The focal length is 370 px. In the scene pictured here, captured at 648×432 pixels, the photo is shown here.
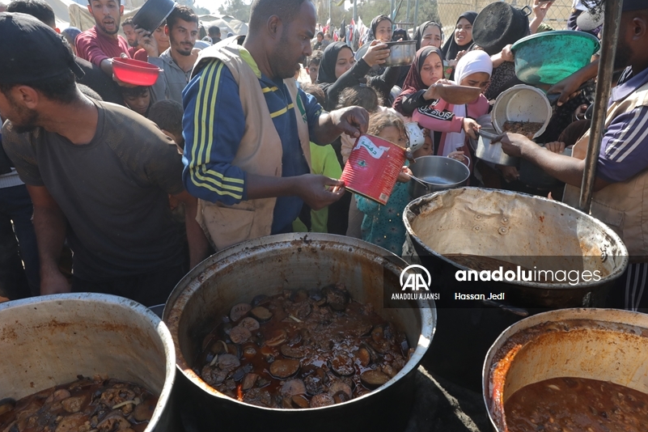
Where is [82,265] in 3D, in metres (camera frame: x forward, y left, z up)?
(2.24, 1.46, -0.30)

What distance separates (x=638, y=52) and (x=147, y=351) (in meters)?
2.71

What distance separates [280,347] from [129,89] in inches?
132

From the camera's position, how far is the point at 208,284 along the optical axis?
180cm

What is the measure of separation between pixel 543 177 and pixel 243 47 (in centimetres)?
216

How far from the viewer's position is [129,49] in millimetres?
5337

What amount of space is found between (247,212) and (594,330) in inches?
65.6

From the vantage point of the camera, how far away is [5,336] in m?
1.44

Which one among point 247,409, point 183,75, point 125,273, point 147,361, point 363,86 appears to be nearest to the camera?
point 247,409

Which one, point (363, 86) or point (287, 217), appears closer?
point (287, 217)

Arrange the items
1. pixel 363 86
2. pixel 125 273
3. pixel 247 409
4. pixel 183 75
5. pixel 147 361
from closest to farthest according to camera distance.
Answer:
1. pixel 247 409
2. pixel 147 361
3. pixel 125 273
4. pixel 363 86
5. pixel 183 75

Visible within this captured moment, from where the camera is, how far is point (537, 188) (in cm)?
266

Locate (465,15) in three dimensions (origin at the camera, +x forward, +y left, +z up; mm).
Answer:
(5461, -2148, 3048)

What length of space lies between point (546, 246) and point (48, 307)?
2.57 m

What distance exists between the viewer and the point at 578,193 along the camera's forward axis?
2.23m

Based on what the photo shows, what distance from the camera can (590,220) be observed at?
191 cm

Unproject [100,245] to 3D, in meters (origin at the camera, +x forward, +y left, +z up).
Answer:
(2.12, 1.28, -0.16)

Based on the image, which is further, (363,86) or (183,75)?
(183,75)

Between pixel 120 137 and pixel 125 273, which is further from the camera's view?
pixel 125 273

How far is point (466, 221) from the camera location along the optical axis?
250 centimetres

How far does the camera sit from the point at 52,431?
4.72ft

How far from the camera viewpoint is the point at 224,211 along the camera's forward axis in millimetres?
2059

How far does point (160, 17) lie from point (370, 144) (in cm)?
365
